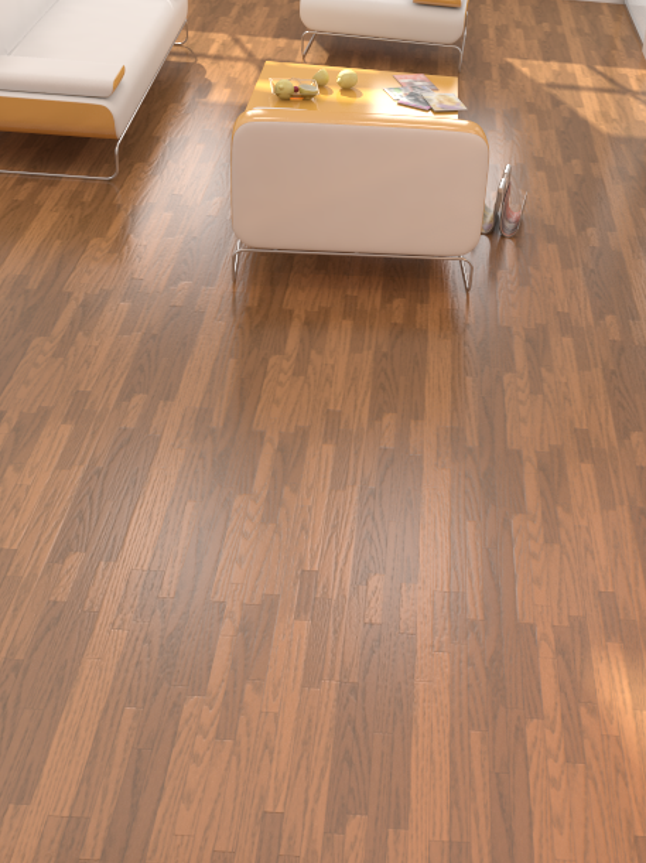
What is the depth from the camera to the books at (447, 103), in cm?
615.7
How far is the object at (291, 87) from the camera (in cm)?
607.1
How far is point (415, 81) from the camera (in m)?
6.397
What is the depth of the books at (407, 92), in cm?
625.5
